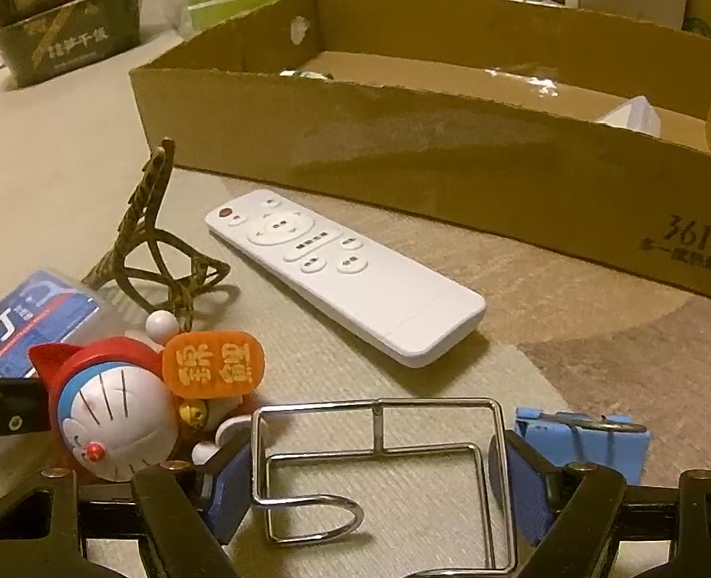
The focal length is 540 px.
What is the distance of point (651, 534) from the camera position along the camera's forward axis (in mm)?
76

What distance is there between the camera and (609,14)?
32.1 cm

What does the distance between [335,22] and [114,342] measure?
0.370m

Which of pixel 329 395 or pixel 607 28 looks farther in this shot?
pixel 607 28

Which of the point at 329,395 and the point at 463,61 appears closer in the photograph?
the point at 329,395

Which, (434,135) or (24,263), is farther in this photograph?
(24,263)

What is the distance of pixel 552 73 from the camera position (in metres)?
0.372

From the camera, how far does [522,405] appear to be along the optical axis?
6.94 inches

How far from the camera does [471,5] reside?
366 mm

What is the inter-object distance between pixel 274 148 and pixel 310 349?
4.66 inches

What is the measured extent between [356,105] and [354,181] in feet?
0.138

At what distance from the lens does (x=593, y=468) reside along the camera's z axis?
8.8 cm

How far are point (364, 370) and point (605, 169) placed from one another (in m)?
0.121

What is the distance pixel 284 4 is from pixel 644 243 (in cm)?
32.7

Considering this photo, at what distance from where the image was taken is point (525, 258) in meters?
0.230

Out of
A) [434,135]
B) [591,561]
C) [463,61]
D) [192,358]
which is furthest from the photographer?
[463,61]

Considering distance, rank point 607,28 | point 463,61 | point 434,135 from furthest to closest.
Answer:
point 463,61 → point 607,28 → point 434,135

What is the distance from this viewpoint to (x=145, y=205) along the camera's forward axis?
182 millimetres

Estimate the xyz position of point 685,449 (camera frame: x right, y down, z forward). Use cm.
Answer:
(11.2, 5.4, 15.5)

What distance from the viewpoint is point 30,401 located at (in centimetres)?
14.5

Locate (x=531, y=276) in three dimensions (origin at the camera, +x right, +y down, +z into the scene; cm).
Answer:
(7.4, -0.5, 22.2)

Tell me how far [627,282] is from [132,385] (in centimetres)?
19.7

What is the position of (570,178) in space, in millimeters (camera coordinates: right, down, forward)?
(86, -45, 204)
